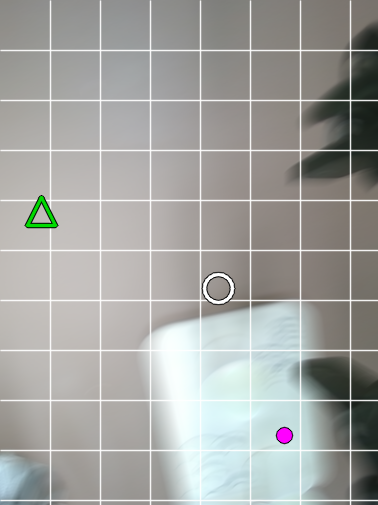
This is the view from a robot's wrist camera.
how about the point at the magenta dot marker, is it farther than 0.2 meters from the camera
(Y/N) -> Y
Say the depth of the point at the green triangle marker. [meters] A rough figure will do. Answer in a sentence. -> By my estimate, the point at the green triangle marker is 0.37 meters from the camera.
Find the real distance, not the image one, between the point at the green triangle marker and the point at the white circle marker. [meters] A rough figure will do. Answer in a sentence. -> Measured in 3D, the distance from the point at the green triangle marker to the point at the white circle marker is 0.24 meters.
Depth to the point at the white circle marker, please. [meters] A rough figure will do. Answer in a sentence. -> The point at the white circle marker lies at roughly 0.41 meters from the camera.
